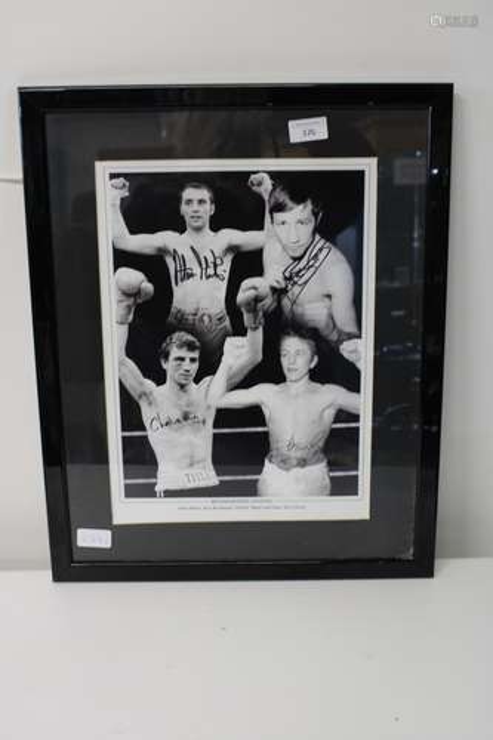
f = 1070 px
Q: What does the black and white photograph located at <239, 336> measure across?
A: 0.30 metres.
Q: How much distance lies between the black and white photograph located at <239, 336> and the black picture frame located at <397, 310>, point to point?
A: 0.18 metres.
Q: The black picture frame width?
A: 0.46 metres.
Q: Looking at the framed photograph located at <237, 324>, how wide is it?
A: 0.45 metres.
